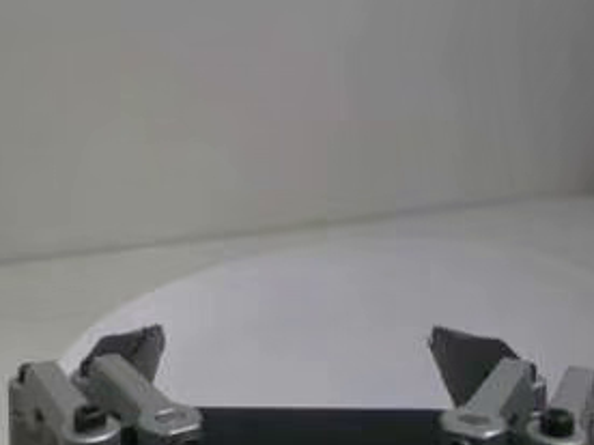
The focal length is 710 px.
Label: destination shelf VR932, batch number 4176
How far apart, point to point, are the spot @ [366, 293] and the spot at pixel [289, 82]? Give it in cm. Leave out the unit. 27.9
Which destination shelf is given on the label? Shelf VR932
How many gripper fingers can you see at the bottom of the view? Two fingers
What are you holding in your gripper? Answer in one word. Nothing
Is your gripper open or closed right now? It is open
